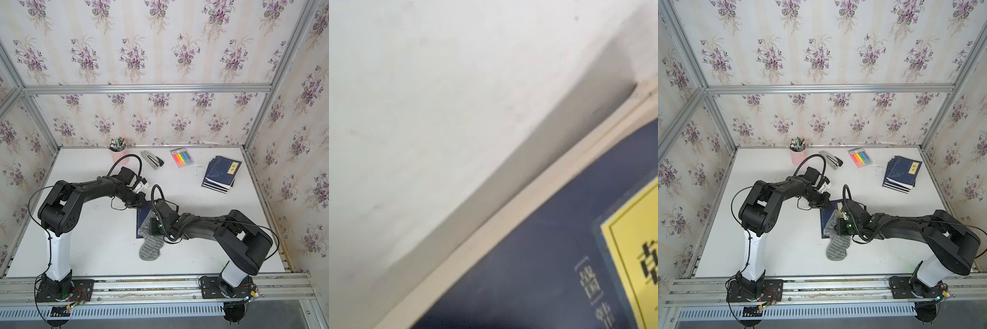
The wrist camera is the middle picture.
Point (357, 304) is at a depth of 73 mm.
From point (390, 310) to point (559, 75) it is 59 mm.
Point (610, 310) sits 108 mm from the camera.
